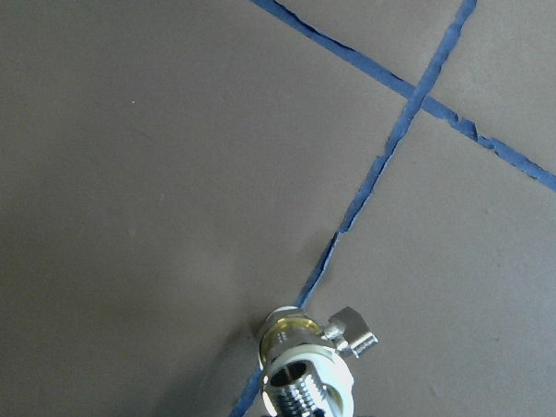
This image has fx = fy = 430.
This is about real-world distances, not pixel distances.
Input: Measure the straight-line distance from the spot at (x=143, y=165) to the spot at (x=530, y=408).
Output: The estimated distance from the spot at (x=530, y=408) to the spot at (x=143, y=165) is 0.303 metres.
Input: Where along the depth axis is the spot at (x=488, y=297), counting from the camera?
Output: The spot at (x=488, y=297) has a depth from the camera of 0.285 metres.
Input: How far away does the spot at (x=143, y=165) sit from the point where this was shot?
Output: The photo places the spot at (x=143, y=165) at a depth of 0.264 metres.
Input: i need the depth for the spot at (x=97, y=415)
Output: The spot at (x=97, y=415) sits 0.255 metres from the camera.
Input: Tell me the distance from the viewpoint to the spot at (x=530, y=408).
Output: The estimated depth of the spot at (x=530, y=408) from the camera is 0.286 metres.
